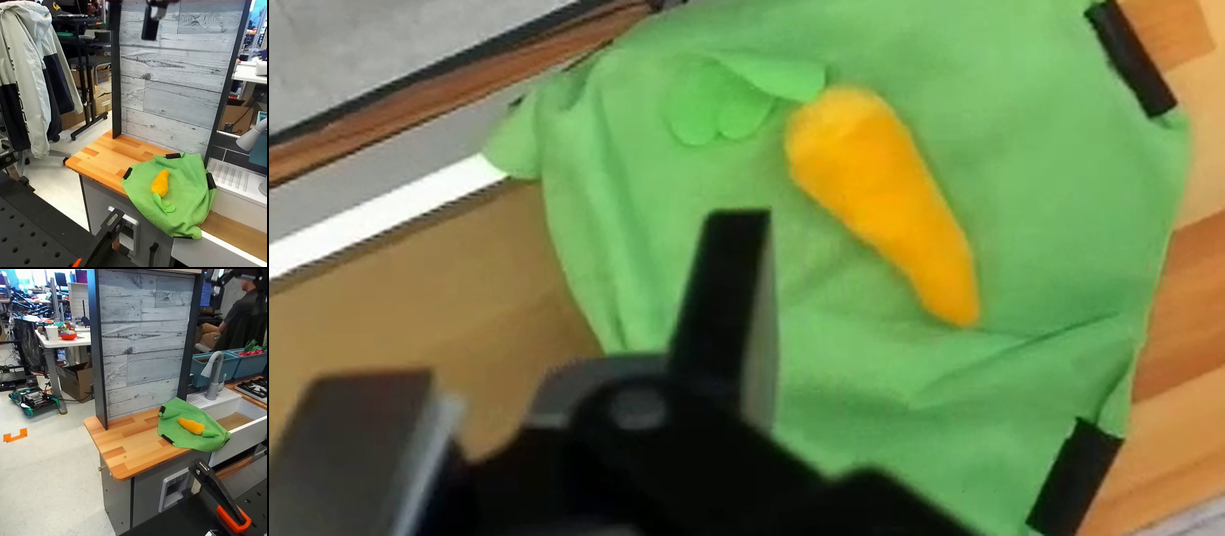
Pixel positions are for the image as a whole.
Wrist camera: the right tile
1. How far back from the lens is the carrot plush toy at <881, 202>? Write numbers in words.
twenty inches
2. Need to know how long the carrot plush toy at <881, 202> is before moving on. Write numbers in words.
four inches
3. Can you tell how far the green towel at <1029, 66> is from the camera? Write numbers in words.
twenty-one inches
